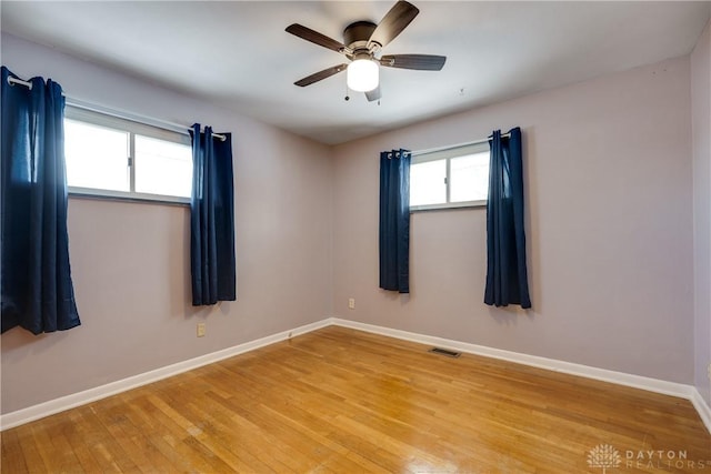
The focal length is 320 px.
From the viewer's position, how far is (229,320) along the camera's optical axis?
128 inches

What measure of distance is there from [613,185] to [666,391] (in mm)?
1575

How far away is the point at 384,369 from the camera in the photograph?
9.50 feet

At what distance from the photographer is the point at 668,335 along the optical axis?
2.39m

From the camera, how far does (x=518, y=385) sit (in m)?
2.54

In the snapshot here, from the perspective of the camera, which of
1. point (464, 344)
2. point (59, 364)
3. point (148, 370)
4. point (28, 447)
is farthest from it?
point (464, 344)

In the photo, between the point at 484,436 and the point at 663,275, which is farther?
the point at 663,275

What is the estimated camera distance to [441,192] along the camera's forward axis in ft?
11.6

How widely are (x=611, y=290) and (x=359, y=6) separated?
110 inches

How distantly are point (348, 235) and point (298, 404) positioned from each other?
238cm

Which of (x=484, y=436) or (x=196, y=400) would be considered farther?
(x=196, y=400)

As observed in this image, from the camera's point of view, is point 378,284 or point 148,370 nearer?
point 148,370

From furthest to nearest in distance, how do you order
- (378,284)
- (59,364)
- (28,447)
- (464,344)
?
(378,284) → (464,344) → (59,364) → (28,447)

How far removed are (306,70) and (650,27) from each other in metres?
2.30

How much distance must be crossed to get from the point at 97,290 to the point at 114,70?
66.2 inches

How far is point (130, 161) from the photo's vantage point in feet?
8.48

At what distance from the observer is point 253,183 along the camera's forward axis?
3.50m

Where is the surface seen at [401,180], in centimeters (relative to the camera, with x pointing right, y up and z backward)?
(52, 64, -366)

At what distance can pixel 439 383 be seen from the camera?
8.52 ft

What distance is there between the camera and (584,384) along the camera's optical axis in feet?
8.34

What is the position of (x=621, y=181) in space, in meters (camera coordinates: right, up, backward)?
(2.11, 0.44, -2.55)

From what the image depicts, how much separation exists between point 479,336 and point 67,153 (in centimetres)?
379

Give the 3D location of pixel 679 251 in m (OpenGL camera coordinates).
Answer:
(2.36, -0.11, -2.35)
